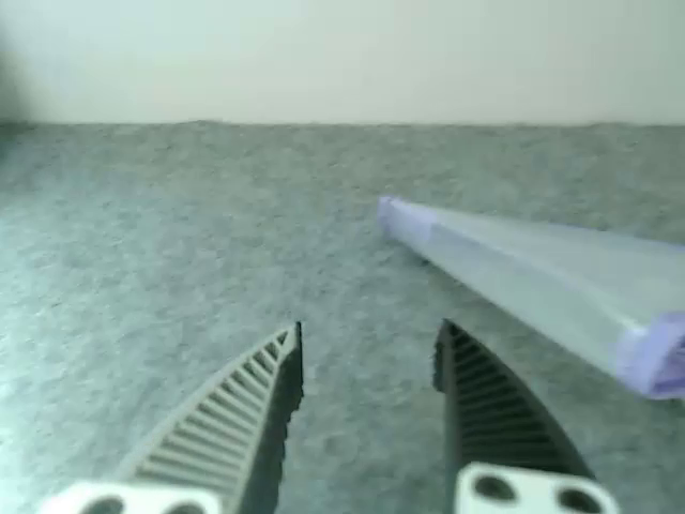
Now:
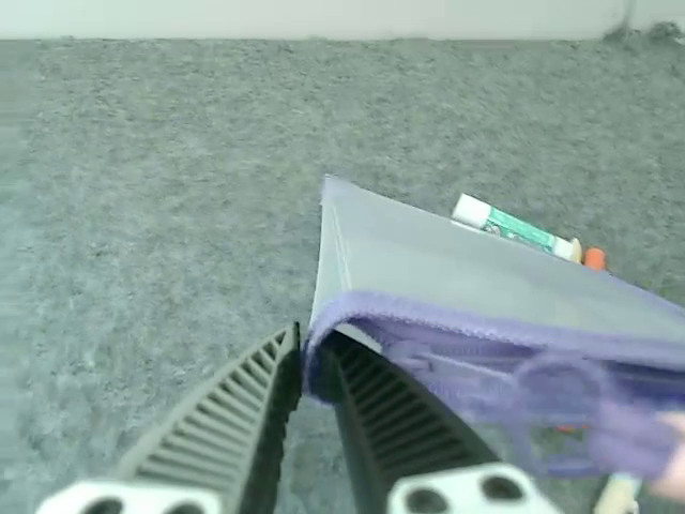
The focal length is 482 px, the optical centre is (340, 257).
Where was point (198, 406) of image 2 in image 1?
on the gripper
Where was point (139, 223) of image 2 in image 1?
[355, 270]
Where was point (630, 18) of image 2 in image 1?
out of view
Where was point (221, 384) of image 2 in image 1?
on the gripper
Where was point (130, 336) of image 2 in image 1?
[345, 359]
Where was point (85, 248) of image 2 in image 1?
[314, 285]
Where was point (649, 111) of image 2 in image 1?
out of view
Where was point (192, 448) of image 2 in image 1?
on the gripper
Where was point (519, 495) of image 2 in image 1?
on the gripper
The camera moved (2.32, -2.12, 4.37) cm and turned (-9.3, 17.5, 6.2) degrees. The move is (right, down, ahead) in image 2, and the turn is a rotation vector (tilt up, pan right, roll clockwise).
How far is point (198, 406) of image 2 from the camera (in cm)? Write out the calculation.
Same point in image 1: it moves with the camera, so can't triangulate
Depth by eye: about 9.8 cm
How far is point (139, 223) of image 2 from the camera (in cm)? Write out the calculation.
Same point in image 1: (355, 270)
Lens distortion: small
Without the rotation = (355, 270) rotated by (9.3, -17.5, -6.2) degrees = (201, 196)
Shift in x = 201 - 139 = 62 px
Pixels from centre = 201 - 340 = -139 px
Depth = (focal length * move right - pixels from centre * move ahead) / shift = (482 * 2.32 - (-139) * 4.37) / 62 = (1118.24 - (-607.43)) / 62 = 1725.67 / 62 = 27.8 cm
